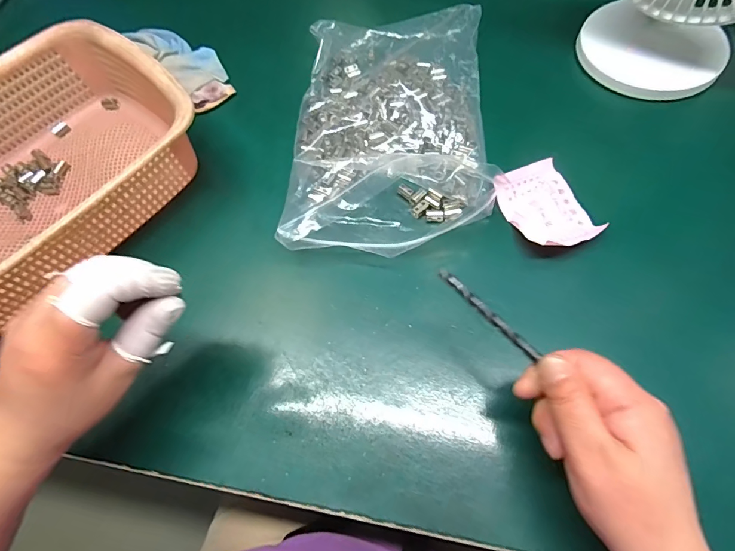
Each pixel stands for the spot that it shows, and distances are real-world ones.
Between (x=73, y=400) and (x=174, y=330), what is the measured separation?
108 millimetres

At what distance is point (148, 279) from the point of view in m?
0.22

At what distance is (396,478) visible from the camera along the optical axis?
27.3cm

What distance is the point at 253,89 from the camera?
454 millimetres

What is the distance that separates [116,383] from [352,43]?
0.41 metres

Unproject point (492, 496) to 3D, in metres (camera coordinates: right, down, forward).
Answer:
(0.082, 0.144, 0.266)

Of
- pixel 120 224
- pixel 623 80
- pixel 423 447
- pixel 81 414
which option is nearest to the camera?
pixel 81 414

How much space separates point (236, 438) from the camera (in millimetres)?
292

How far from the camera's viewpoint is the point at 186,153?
36.1cm

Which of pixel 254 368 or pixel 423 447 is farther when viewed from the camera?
pixel 254 368

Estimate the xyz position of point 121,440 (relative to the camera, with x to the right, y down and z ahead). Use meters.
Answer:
(-0.176, 0.118, 0.293)

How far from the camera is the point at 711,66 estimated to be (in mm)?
385

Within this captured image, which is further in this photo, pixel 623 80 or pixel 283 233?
pixel 623 80

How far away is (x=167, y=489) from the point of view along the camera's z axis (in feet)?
2.61

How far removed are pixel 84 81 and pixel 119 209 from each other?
0.20 metres

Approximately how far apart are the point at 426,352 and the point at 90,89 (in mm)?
441

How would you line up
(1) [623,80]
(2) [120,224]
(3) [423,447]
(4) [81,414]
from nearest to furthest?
(4) [81,414] → (3) [423,447] → (2) [120,224] → (1) [623,80]

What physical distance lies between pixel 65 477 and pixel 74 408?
679mm

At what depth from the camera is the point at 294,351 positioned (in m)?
0.31

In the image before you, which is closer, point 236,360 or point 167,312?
point 167,312

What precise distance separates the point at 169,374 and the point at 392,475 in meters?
0.18

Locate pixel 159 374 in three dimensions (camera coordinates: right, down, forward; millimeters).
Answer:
(-156, 74, 306)

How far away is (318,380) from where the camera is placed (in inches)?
12.01
